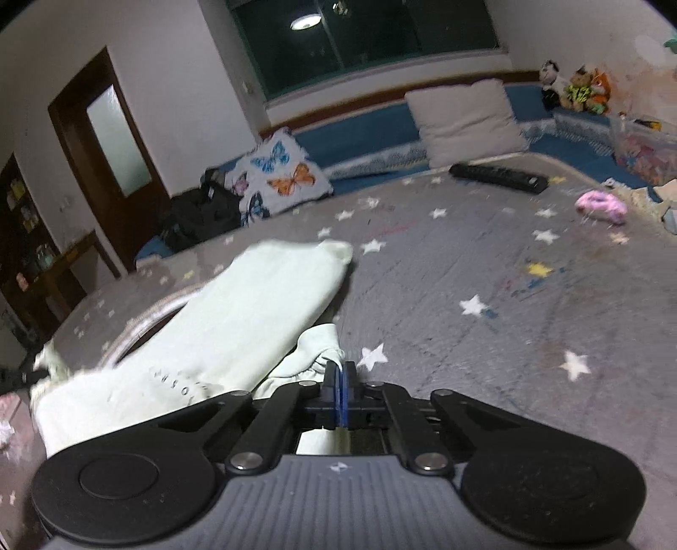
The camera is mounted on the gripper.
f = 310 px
Quick one: depth of the point at (122, 109)?
160cm

How far does the table @ (508, 317) lie from the point of view of this shot?
21cm

What distance separates the black remote-like bar @ (499, 178) from the camera?
38cm

what depth is the point at (282, 241) at
46cm

Quick one: depth of the point at (346, 52)?
201cm

